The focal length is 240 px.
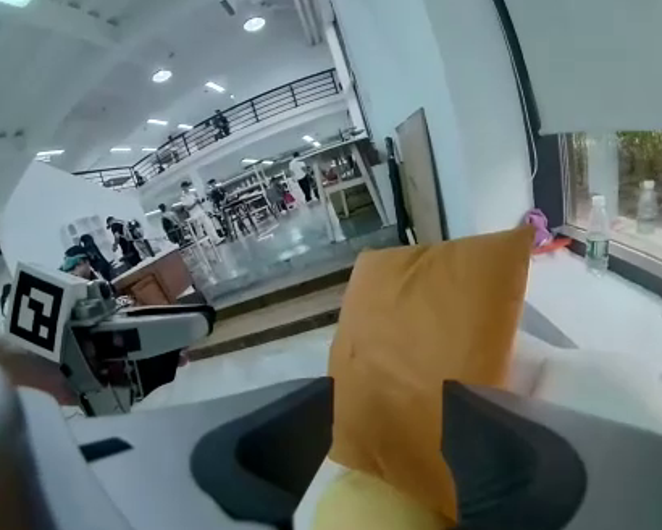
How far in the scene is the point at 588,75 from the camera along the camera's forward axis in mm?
268

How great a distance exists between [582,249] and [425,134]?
0.788 metres

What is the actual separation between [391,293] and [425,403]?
20.2 cm

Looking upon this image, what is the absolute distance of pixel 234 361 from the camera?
5.237 feet

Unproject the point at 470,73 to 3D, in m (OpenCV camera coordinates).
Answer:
(0.387, -0.587, 0.536)

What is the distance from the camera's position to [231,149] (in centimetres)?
691.9

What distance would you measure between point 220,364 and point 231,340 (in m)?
0.186

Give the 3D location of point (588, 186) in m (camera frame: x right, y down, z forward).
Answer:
(0.912, -0.295, 0.550)

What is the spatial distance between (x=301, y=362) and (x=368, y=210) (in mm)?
1983

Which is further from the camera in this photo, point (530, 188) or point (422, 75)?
point (422, 75)

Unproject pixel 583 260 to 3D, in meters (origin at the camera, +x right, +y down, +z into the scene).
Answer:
(0.761, -0.010, 0.495)

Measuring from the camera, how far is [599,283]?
0.403 metres

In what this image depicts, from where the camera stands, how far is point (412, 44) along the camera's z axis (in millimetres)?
688

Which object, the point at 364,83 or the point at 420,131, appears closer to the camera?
the point at 420,131

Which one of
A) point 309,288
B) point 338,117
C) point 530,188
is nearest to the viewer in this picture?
point 530,188

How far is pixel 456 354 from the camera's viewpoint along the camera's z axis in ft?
1.045

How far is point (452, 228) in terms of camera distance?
0.985 meters

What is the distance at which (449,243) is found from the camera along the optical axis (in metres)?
0.428

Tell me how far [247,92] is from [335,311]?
7395 mm

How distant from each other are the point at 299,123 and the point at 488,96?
708.4 centimetres

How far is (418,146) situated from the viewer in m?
1.085

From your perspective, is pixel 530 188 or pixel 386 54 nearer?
pixel 530 188

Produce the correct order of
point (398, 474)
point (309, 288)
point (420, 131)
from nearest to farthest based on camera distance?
1. point (398, 474)
2. point (420, 131)
3. point (309, 288)
